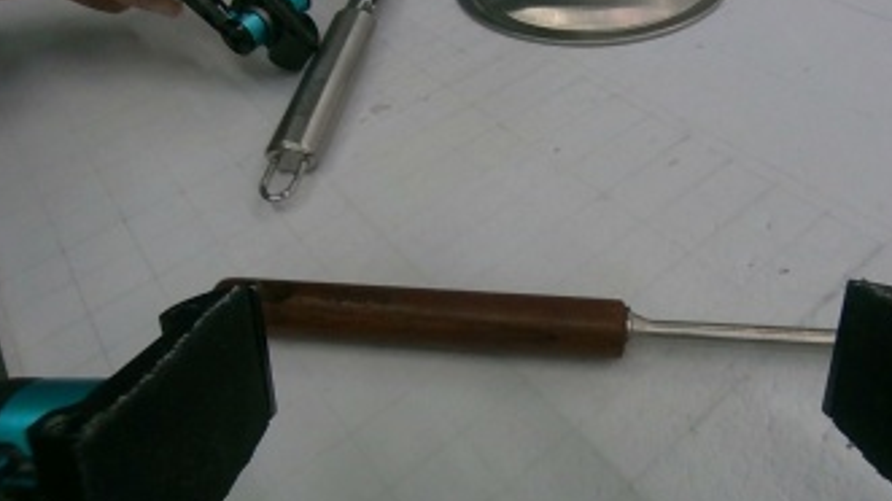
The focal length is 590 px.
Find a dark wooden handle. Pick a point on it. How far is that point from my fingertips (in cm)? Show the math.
Where the fingertips would meet: at (532, 312), depth ≈ 11.2 cm
Dark wooden handle: at (475, 321), depth ≈ 16.6 cm
Forward = object depth - fingertip depth = 16.6 - 11.2 = 5.4 cm
Right of the fingertips ≈ -1.2 cm
Down from the fingertips ≈ 0.6 cm
Total distance = √(forward² + right² + down²) = √(5.4² + (-1.2)² + 0.6²) = 5.6 cm
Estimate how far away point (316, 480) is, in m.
0.15
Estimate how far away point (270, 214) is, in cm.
22.2
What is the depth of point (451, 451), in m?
0.16
